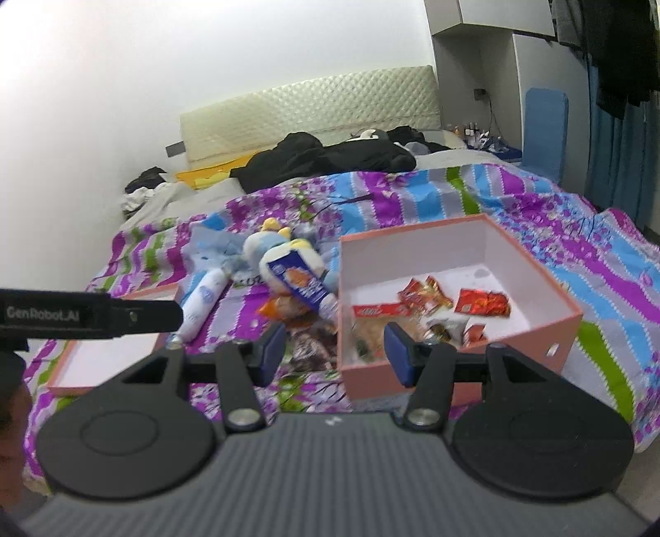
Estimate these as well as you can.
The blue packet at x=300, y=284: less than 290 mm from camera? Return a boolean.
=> False
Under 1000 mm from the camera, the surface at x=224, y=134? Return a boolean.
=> False
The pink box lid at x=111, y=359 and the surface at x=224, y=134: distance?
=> ~1780 mm.
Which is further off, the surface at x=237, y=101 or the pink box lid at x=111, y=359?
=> The surface at x=237, y=101.
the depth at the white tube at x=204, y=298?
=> ~622 mm.
